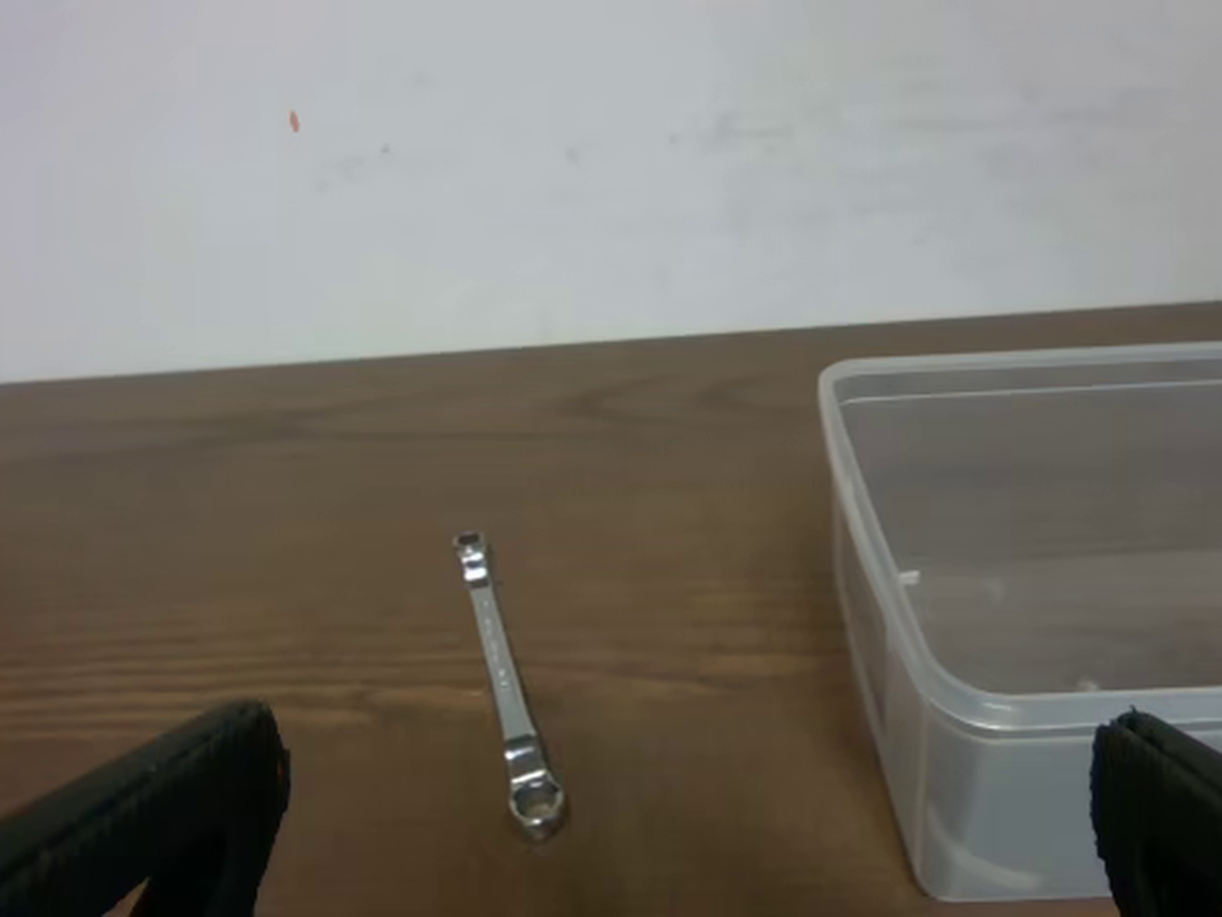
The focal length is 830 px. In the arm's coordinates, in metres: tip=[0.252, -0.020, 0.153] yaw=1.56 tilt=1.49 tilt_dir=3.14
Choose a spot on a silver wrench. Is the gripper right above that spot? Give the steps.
Silver wrench: at (502, 686)
Where the gripper would land: below the image
Error right in the image ≈ -0.081 m
Error up in the image ≈ 0.167 m
Image right, in the arm's axes = (cos(yaw), sin(yaw)) = (cos(1.56), sin(1.56)) = (0.011, 1.000)
Image up, in the arm's axes = (-sin(yaw), cos(yaw)) = (-1.000, 0.011)
Move = error right · image right + error up · image up = -0.081 · (0.011, 1.000) + 0.167 · (-1.000, 0.011) = (-0.168, -0.079) m
Goal = tip + move = (0.252, -0.020) + (-0.168, -0.079) = (0.084, -0.099) m
Length of the move = √((-0.168)² + (-0.079)²) = 0.186 m
Lined up (within 0.02 m)? 0.186 ≥ 0.02, so no
